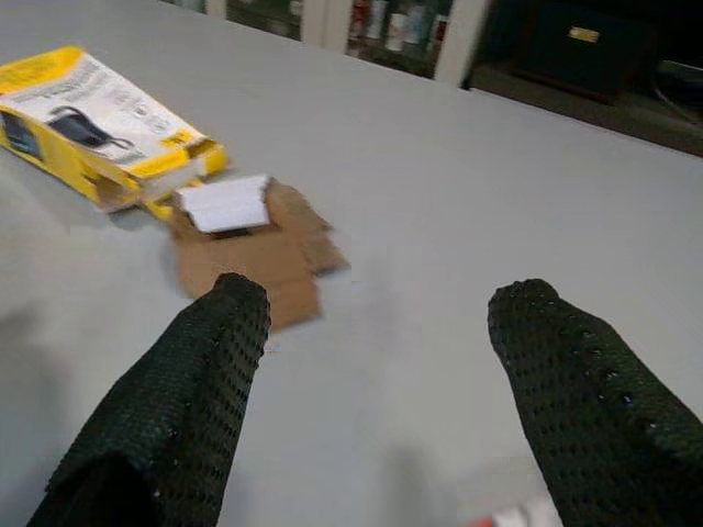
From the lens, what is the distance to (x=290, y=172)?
350mm

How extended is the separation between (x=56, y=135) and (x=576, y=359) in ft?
0.991

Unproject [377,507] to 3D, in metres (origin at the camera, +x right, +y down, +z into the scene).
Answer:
(0.010, 0.101, 0.172)

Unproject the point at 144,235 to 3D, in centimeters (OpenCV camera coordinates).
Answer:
(-12.9, -1.1, 27.3)

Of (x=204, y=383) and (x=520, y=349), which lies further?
(x=520, y=349)

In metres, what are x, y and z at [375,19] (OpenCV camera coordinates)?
(0.057, -0.556, 1.038)

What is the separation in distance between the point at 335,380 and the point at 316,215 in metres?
0.127

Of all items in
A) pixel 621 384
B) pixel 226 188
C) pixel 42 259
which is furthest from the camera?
pixel 226 188

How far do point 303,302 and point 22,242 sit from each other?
0.557 ft

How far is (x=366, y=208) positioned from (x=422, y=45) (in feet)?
2.831

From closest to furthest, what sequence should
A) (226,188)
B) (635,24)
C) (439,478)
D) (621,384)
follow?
(621,384)
(439,478)
(226,188)
(635,24)

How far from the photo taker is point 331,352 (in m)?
0.226

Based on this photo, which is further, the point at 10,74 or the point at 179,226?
the point at 10,74

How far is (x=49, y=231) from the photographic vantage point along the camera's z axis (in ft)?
0.872

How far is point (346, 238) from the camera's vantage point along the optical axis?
297 millimetres

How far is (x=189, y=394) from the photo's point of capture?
6.1 centimetres

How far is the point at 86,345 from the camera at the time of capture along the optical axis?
210 millimetres

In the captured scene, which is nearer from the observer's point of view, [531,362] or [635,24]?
[531,362]

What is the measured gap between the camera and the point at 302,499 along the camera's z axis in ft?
0.560

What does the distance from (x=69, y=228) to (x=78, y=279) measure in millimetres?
47

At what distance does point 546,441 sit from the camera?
7.7 cm

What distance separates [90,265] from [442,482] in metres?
0.217

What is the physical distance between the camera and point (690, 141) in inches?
33.08
